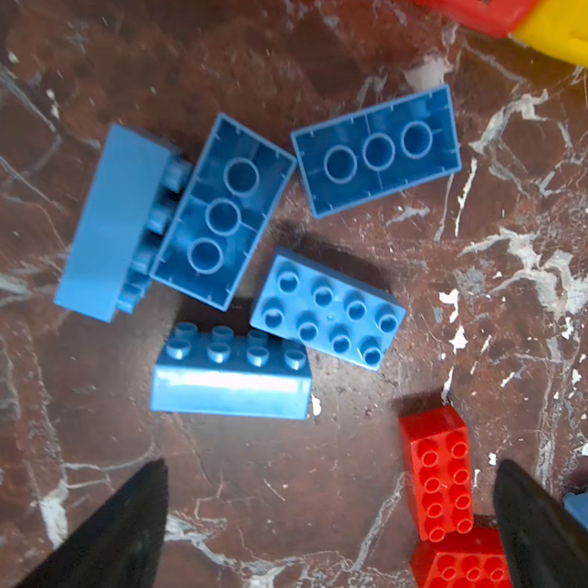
A horizontal line sweeps up the photo from the bottom edge. Which of the blue lego at (141, 176) or the red lego at (431, 432) does it touch first? The red lego.
A crop window starts centred on the image; to bring it closer to the blue brick at (385, 147), should it slide left or right? Right.
If the screen darkens row by row starting at the bottom, which of the red lego at (431, 432) or the blue brick at (385, 147) goes dark first? The red lego.
Listing the blue brick at (385, 147) and the blue lego at (141, 176) by position from left to right, someone accidentally reversed the order. Which ended up last, the blue brick at (385, 147) or the blue lego at (141, 176)? The blue lego.
In Hebrew reading order, which of the red lego at (431, 432) or the blue lego at (141, 176) would be read first? The red lego.
Which vertical rule-of-thirds line is the red lego at (431, 432) nearer to: left or right? Right.
